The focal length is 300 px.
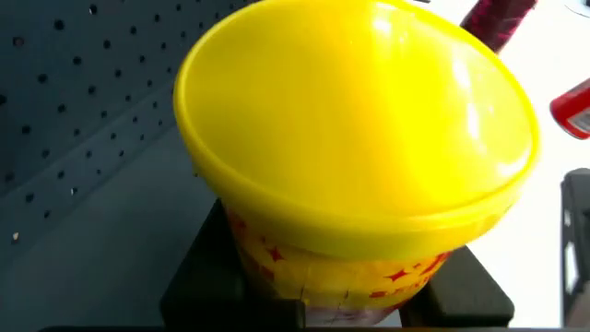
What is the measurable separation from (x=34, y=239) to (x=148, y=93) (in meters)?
0.145

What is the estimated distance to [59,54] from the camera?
188 mm

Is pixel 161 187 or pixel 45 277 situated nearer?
pixel 45 277

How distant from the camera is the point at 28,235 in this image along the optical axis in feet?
0.742

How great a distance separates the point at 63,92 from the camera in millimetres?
201

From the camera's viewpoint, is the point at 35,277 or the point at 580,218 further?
the point at 580,218

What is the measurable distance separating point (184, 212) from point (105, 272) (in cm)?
7.2

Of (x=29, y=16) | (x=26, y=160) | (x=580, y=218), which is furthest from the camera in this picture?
(x=580, y=218)

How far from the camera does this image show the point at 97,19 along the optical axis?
0.199 metres

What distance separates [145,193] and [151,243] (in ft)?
0.155

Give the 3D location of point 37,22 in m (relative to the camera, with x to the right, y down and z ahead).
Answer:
(-0.144, -0.084, 0.171)

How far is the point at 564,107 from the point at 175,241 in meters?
0.474

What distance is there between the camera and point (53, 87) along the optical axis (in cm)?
19.4

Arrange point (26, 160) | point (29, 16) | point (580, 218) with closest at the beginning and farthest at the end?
point (29, 16) < point (26, 160) < point (580, 218)

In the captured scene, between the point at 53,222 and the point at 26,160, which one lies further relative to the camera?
the point at 53,222

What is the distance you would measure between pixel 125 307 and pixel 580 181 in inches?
24.78

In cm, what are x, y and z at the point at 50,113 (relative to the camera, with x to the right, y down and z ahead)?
(-16.0, -3.8, 20.0)

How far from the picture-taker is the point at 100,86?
22.3cm

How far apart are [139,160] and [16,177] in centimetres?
9.5

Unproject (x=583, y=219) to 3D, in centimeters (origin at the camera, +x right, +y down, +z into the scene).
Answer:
(41.6, 6.9, 42.8)

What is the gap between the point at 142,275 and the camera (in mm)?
231

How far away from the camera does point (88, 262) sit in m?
0.232

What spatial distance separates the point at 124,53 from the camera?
0.229m
